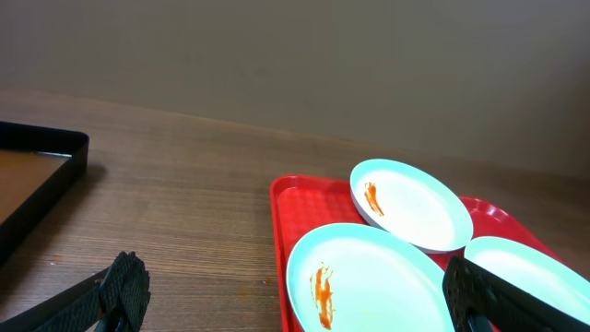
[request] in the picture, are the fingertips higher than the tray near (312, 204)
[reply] No.
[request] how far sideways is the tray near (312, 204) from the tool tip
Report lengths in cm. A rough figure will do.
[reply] Right by 2 centimeters.
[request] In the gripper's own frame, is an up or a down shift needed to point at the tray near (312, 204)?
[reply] Down.
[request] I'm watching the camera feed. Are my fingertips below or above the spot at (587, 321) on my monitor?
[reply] Above.
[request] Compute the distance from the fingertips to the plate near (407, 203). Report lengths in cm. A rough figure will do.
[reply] 40 centimeters.
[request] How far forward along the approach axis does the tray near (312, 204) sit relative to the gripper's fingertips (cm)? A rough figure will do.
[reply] 28 centimeters.
